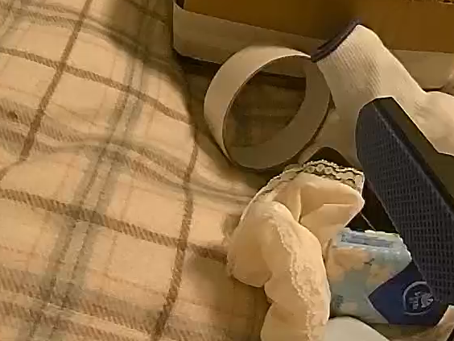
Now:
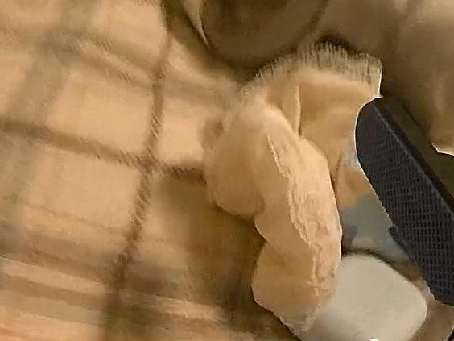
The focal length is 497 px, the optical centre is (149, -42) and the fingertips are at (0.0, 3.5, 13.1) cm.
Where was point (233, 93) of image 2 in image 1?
[247, 194]
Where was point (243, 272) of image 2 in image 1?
[254, 326]
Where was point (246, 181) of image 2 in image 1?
[258, 259]
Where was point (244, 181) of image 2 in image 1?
[256, 260]
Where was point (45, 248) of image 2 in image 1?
[103, 304]
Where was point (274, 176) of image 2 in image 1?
[279, 252]
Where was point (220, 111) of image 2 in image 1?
[238, 207]
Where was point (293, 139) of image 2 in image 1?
[294, 225]
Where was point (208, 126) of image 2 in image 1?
[228, 219]
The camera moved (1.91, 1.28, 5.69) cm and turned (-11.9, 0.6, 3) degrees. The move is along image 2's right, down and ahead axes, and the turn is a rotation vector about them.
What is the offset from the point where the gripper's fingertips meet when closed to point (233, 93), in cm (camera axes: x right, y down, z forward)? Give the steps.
Same point in image 1: (247, 194)
Lens distortion: too large to triangulate
Depth: about 22.8 cm
Right of the camera: about 4.0 cm
Down from the camera: about 6.5 cm
Offset = (right, down, depth) - fingertips = (4.0, 6.5, 22.8) - (0.0, 3.5, 13.1) = (4.0, 3.0, 9.7) cm
Is that point where the fingertips would close? no
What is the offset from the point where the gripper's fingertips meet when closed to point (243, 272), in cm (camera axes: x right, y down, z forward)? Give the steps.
Same point in image 1: (254, 326)
Lens distortion: too large to triangulate
Depth: about 15.1 cm
Right of the camera: about 3.4 cm
Down from the camera: about 11.3 cm
Offset = (right, down, depth) - fingertips = (3.4, 11.3, 15.1) - (0.0, 3.5, 13.1) = (3.4, 7.8, 2.0) cm
Is that point where the fingertips would close? no
